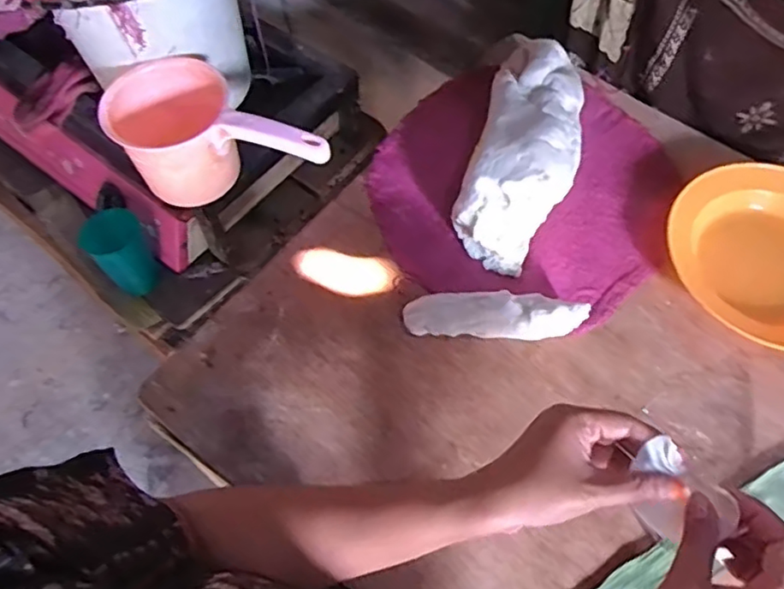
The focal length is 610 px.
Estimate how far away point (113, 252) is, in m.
0.83
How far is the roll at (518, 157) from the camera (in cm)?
67.1
